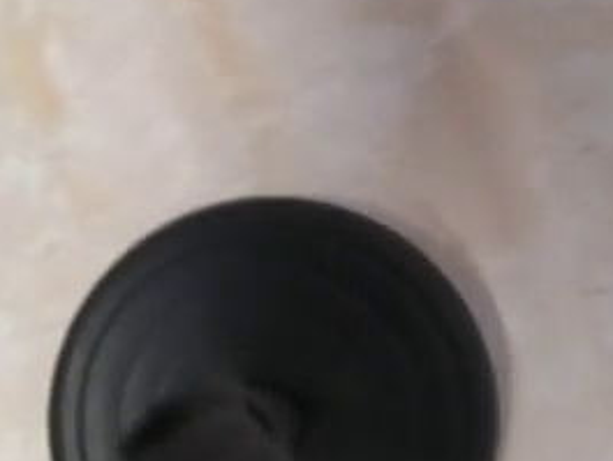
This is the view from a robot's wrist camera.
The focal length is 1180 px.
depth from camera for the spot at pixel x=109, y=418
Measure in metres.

The depth is 0.293 m.

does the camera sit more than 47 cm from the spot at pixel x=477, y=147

No.

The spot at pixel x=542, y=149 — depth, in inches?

11.9 in or so.

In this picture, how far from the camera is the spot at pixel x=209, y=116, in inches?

That's 12.3 in.

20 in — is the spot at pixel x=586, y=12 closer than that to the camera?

Yes.

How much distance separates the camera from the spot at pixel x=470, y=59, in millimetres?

Estimated at 308 mm.

